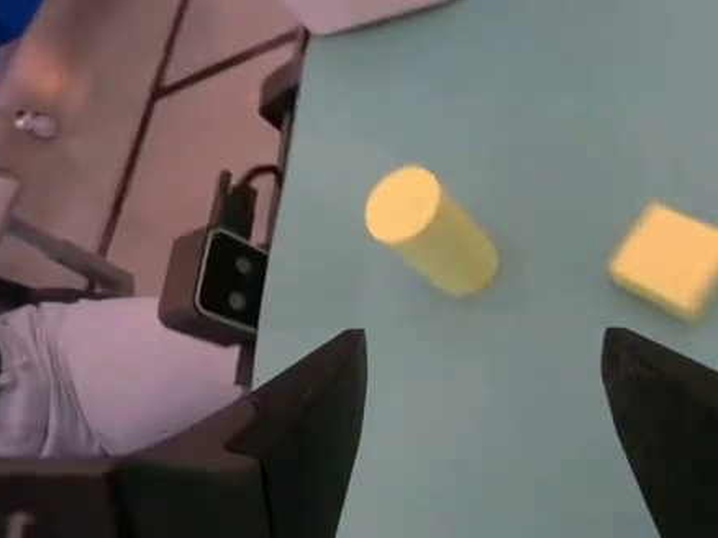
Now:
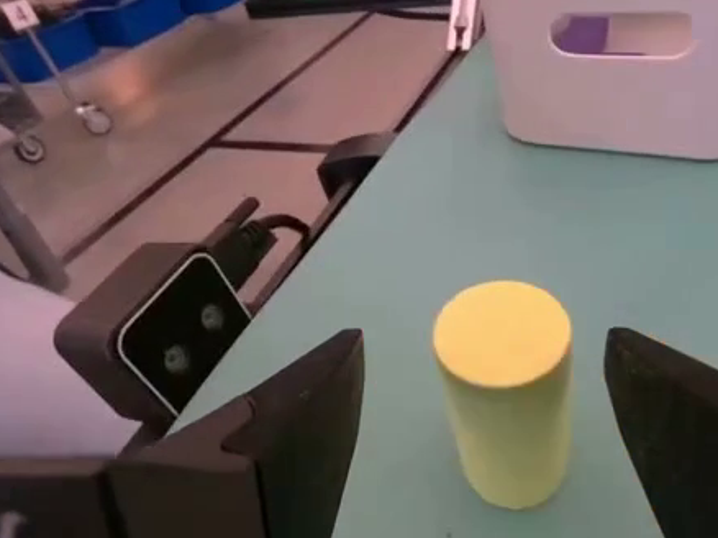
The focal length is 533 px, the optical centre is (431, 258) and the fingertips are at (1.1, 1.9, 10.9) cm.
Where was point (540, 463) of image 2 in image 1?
[474, 259]
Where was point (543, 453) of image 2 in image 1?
[473, 253]
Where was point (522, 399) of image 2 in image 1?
[434, 235]
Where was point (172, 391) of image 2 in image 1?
[246, 318]
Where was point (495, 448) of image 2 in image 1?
[441, 264]
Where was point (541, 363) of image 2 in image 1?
[432, 212]
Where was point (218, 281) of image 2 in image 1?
[235, 241]
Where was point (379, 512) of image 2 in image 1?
[396, 329]
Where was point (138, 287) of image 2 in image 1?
[190, 270]
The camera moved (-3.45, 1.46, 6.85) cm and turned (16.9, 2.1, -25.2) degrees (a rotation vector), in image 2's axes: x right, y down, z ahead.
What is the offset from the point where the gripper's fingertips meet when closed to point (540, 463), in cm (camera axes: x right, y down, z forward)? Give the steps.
Same point in image 1: (474, 259)
Lens distortion: small
Without the rotation = (474, 259) rotated by (-16.9, -2.1, 25.2) degrees = (416, 431)
Parallax in x = 416 - 540 = -124 px
Pixels from centre = 416 - 431 = -15 px
Depth = (focal length * move right - pixels from centre * move ahead) / parallax = (533 * (-3.45) - (-15) * 6.85) / (-124) = (-1838.85 - (-102.75)) / (-124) = -1736.1 / (-124) = 14.0 cm
Right of the camera = (x - centre x) * depth / focal length = (540 - 431) * 14.0 / 533 = 2.9 cm
Down from the camera = (y - centre y) * depth / focal length = (463 - 258) * 14.0 / 533 = 5.4 cm
Offset = (right, down, depth) - fingertips = (2.9, 5.4, 14.0) - (1.1, 1.9, 10.9) = (1.8, 3.5, 3.1) cm
Between the fingers? no
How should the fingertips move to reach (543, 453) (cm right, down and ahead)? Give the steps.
Same point in image 1: (473, 253)
Lens distortion: small
Without the rotation = (473, 253) rotated by (-16.9, -2.1, 25.2) degrees = (418, 424)
Parallax in x = 418 - 543 = -125 px
Pixels from centre = 418 - 431 = -13 px
Depth = (focal length * move right - pixels from centre * move ahead) / parallax = (533 * (-3.45) - (-13) * 6.85) / (-125) = (-1838.85 - (-89.05)) / (-125) = -1749.8 / (-125) = 14.0 cm
Right of the camera = (x - centre x) * depth / focal length = (543 - 431) * 14.0 / 533 = 2.9 cm
Down from the camera = (y - centre y) * depth / focal length = (453 - 258) * 14.0 / 533 = 5.1 cm
Offset = (right, down, depth) - fingertips = (2.9, 5.1, 14.0) - (1.1, 1.9, 10.9) = (1.8, 3.2, 3.1) cm
Between the fingers? no
